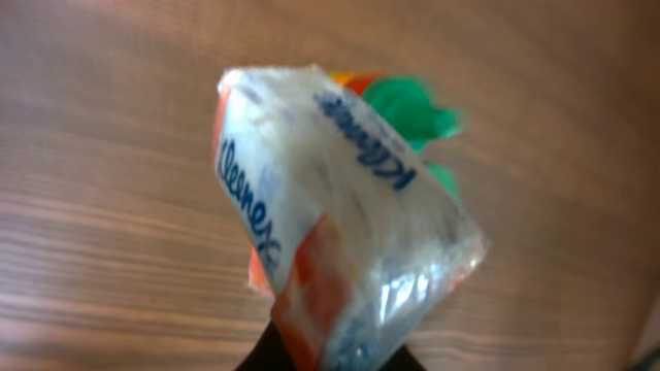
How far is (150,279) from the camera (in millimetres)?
272

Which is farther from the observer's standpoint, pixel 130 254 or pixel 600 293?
pixel 600 293

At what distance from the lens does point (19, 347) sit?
24.6 centimetres

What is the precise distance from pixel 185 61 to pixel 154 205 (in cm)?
11.3

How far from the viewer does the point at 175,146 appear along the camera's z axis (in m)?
0.258

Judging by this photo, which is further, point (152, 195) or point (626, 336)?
point (626, 336)

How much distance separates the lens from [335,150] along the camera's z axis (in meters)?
0.074

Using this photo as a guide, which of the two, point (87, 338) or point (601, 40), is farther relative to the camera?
point (601, 40)

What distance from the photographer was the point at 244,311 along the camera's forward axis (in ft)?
1.026

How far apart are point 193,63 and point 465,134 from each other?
0.939ft

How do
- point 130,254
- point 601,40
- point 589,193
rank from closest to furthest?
1. point 130,254
2. point 601,40
3. point 589,193

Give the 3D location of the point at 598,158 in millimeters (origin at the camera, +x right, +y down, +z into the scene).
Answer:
(399, -42, 493)

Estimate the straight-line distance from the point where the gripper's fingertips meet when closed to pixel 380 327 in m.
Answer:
0.038

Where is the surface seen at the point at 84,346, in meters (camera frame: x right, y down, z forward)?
(-0.196, 0.128, 0.263)

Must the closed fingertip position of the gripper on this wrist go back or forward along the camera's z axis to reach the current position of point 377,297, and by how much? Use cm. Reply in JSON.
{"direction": "back", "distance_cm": 3.6}

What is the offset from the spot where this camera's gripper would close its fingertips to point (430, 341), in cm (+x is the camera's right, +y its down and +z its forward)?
(13.0, 16.7, 33.4)

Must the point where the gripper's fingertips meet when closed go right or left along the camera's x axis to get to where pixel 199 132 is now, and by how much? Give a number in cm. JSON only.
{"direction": "left", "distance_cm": 10.2}

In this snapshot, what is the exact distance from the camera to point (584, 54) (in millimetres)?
429

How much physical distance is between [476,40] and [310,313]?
1.242 feet

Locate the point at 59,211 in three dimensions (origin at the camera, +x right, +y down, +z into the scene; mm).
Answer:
(-194, 18, 236)

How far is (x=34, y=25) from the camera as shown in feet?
0.688

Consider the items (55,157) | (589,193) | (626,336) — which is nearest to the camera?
(55,157)

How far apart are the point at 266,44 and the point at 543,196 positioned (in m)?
0.414

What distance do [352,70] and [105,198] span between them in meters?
0.226

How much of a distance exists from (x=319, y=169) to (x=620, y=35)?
0.584 m

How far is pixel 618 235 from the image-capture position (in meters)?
0.566

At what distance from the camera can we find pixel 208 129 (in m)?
0.265
